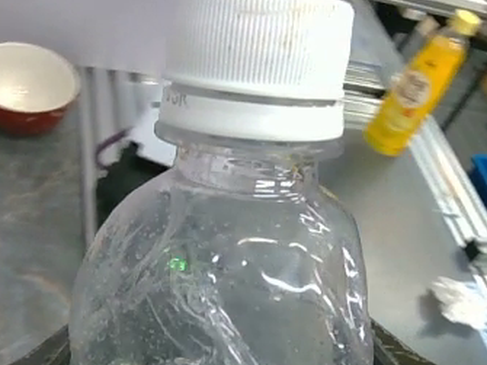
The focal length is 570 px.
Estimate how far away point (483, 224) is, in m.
0.84
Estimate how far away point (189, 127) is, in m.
0.09
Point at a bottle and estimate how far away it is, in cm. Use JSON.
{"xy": [417, 90], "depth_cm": 77.7}
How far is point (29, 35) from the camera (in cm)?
70.8
